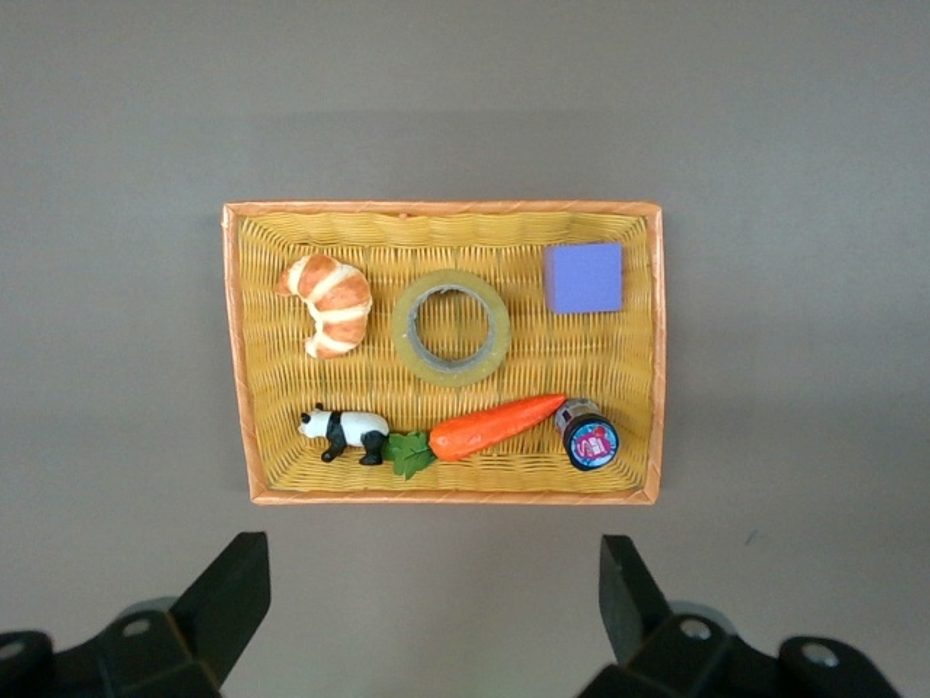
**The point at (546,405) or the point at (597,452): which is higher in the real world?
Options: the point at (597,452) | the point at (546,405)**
the point at (597,452)

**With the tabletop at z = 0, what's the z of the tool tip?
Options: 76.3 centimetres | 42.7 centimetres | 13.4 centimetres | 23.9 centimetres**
42.7 centimetres

